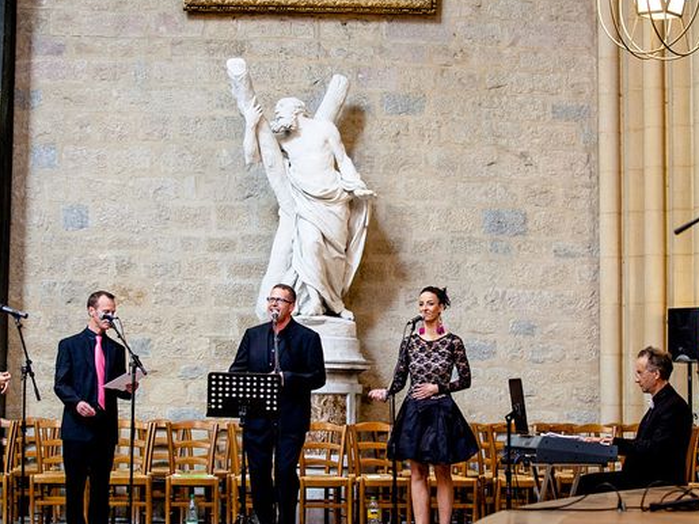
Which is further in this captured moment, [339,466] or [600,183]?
[600,183]

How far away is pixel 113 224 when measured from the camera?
11.0 metres

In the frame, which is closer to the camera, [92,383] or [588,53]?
[92,383]

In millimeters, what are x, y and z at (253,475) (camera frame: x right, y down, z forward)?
(-559, 1241, 7756)

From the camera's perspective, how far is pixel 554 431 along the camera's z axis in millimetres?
10077

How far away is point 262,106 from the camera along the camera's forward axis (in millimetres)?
11037

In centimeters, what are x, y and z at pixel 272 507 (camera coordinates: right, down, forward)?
(-45, 143, 782)

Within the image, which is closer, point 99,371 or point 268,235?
point 99,371

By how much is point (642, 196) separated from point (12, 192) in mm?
5137

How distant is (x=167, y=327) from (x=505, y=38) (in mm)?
3708

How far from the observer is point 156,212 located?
1100 centimetres

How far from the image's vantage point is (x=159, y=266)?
11.0m

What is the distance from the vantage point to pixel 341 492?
31.8 ft

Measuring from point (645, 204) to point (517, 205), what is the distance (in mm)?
1035

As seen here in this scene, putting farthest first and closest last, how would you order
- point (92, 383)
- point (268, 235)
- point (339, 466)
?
1. point (268, 235)
2. point (339, 466)
3. point (92, 383)

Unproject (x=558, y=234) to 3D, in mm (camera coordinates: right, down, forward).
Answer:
(1738, -231, 11151)

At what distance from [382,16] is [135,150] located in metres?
2.34

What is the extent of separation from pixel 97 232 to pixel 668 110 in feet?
15.6

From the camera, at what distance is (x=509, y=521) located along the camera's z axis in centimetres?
353

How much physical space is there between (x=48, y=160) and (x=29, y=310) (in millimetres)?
1233

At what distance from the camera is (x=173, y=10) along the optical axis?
11.2 metres

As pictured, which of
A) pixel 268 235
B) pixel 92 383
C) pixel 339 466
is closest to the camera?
pixel 92 383

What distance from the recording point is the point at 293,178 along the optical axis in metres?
10.5
